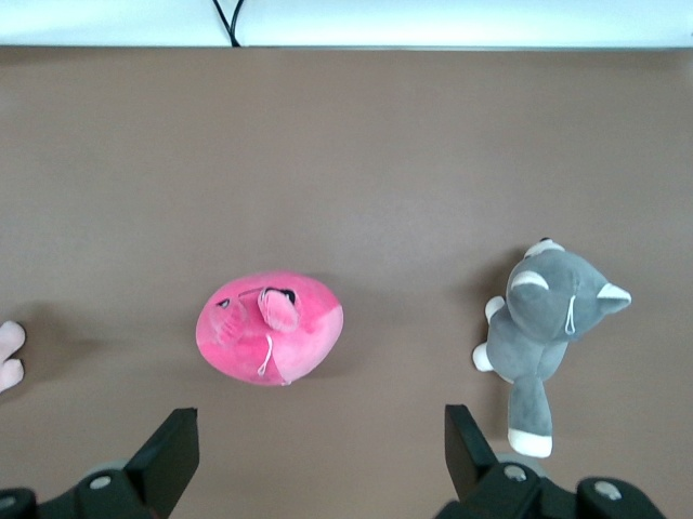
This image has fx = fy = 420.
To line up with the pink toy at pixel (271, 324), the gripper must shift left.
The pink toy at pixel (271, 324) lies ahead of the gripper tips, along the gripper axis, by 28 centimeters.
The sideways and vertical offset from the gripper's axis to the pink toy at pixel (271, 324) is 7 centimeters to the left and 4 centimeters down.
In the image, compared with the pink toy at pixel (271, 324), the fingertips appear lower.
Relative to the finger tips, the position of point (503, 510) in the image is lower.
